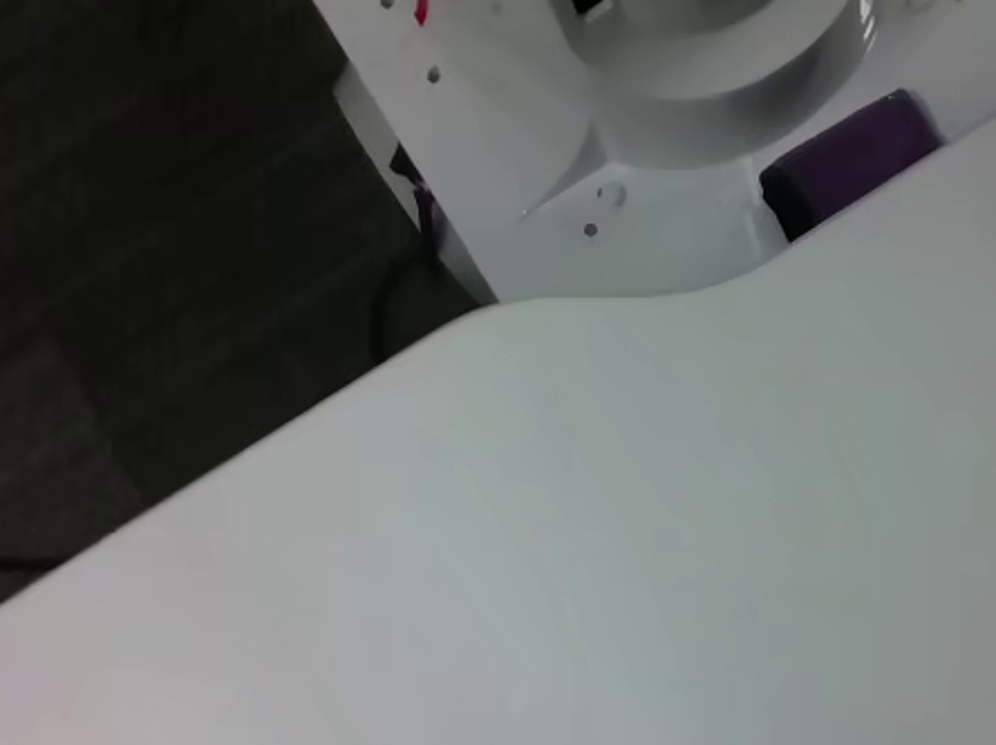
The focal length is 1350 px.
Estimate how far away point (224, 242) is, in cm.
110.6
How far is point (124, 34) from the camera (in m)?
1.141
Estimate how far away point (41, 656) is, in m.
0.276
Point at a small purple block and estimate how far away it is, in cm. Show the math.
Position in the image: (853, 151)
Edge pixels: (771, 207), (926, 112)
Size in pixels = sqrt((926 - 771)^2 + (207 - 112)^2) = 182 px
True size ≈ 10.1 cm
Distance from the camera = focal length * true size / size in pixels = 1350 * 10.1 / 182 = 74.9 cm
